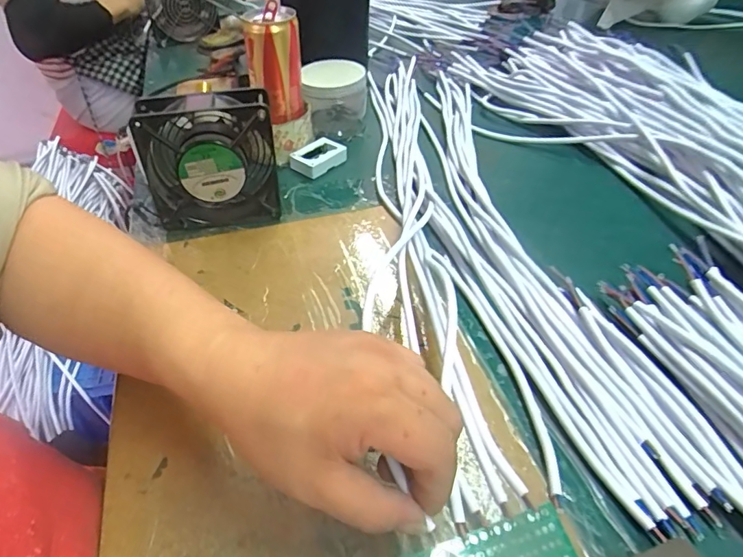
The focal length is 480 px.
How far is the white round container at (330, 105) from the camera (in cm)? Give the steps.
Endpoints: (335, 59), (335, 139)
Actual size ≈ 9.9 cm
Size in the image = 139 - 59 = 80 px
Depth = focal length · actual size / size in the image = 480 · 9.9 / 80 = 59.4 cm
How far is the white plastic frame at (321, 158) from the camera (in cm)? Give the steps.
Endpoints: (295, 172), (343, 144)
Actual size ≈ 6.4 cm
Size in the image = √((343 - 295)² + (172 - 144)²) = 56 px
Depth = focal length · actual size / size in the image = 480 · 6.4 / 56 = 54.9 cm
